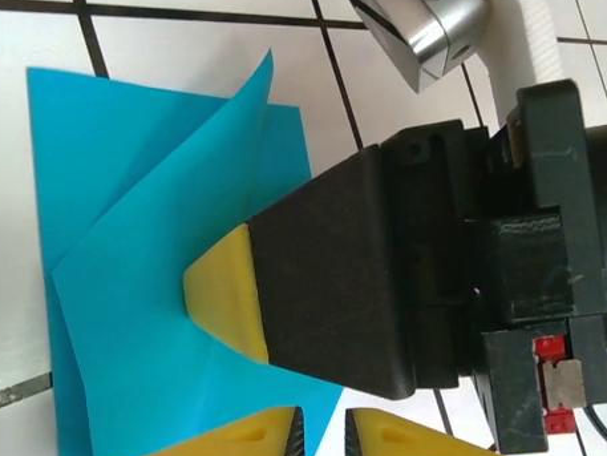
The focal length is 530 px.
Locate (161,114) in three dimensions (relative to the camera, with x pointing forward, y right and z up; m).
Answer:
(0.167, -0.045, 0.035)

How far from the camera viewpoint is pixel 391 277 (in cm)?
11.8

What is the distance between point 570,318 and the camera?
9.3 cm

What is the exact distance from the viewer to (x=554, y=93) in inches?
3.66

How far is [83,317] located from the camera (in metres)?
0.14

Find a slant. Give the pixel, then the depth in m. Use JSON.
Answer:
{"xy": [121, 185], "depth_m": 0.154}

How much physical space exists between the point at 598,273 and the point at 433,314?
39mm

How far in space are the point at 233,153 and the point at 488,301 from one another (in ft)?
0.33

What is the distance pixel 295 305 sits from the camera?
0.12m

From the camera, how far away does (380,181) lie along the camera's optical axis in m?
0.12

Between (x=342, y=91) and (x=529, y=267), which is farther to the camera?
(x=342, y=91)

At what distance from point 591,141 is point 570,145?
33mm

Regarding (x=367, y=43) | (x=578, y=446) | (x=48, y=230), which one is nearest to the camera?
(x=48, y=230)

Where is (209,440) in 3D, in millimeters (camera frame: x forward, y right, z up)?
(76, -14, -31)

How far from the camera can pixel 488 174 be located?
120 millimetres

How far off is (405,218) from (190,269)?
0.07 m

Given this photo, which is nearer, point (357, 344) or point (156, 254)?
point (357, 344)

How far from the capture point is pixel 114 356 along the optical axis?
0.14 meters
